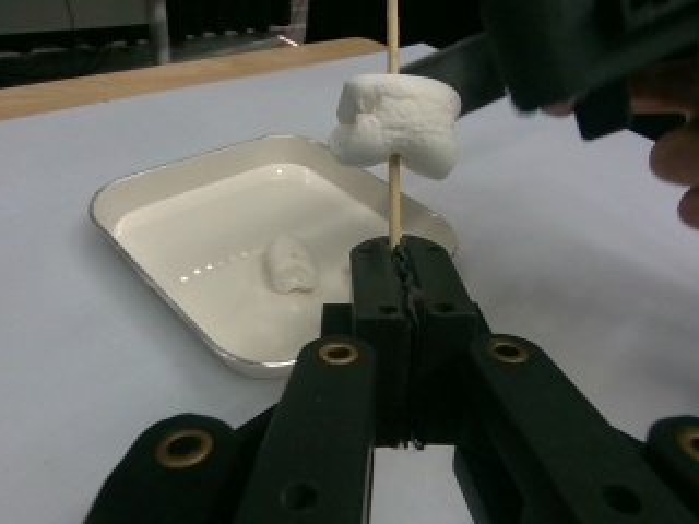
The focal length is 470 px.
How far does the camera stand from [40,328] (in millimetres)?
194

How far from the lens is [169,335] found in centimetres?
20.2

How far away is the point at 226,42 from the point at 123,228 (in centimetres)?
203.3

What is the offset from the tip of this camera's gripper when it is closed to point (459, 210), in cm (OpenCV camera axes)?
(6.4, -4.1, 20.4)

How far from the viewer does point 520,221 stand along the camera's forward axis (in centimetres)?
31.8

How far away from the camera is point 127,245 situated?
9.30 inches

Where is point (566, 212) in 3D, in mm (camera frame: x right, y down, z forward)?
(156, -35, 339)

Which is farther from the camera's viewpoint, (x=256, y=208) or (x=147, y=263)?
(x=256, y=208)

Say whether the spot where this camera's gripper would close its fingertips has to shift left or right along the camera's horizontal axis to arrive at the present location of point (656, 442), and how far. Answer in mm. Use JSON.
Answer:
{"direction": "right", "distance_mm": 27}

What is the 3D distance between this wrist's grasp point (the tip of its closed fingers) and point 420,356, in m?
0.034

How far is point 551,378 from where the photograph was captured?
6.7 cm

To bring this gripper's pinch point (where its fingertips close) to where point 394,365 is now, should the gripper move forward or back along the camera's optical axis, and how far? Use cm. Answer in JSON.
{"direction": "back", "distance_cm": 3.3}

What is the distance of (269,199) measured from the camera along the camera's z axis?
28.5 centimetres

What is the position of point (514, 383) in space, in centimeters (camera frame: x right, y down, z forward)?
(2.3, 1.7, 6.6)

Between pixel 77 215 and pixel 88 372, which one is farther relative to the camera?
pixel 77 215

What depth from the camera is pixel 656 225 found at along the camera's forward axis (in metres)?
0.347

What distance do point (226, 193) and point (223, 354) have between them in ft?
0.429

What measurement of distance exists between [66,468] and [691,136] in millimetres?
237

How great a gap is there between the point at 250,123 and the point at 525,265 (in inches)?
8.78

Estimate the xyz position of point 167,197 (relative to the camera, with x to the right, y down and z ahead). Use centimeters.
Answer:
(-10.3, -3.7, 26.7)

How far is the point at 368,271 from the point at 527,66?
0.051 metres

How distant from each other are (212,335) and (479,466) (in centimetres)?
15.3

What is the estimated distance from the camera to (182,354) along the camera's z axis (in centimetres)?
19.6

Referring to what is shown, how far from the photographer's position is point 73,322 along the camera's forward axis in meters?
0.199

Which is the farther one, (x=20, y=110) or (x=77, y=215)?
(x=20, y=110)

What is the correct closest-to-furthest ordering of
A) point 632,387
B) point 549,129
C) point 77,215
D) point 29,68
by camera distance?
point 632,387 → point 77,215 → point 549,129 → point 29,68

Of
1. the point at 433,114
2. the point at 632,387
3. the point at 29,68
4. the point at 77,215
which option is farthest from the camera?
the point at 29,68
